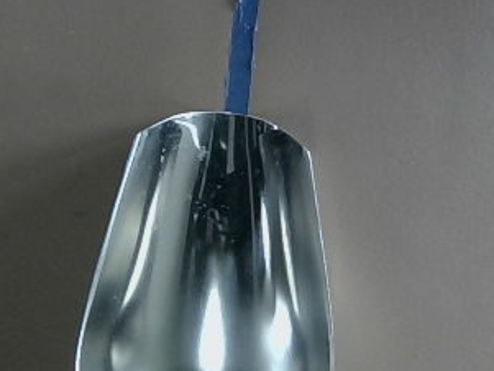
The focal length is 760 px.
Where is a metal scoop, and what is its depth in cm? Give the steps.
Position in the image: (207, 350)
Edge pixels: (77, 354), (332, 354)
Size in the image = 332 - 77 = 255 px
Real size ≈ 9.9 cm
Depth = focal length × real size / size in the image = 760 × 9.9 / 255 = 29.5 cm
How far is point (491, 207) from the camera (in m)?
0.326
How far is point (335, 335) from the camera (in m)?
0.331
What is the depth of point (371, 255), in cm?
32.8
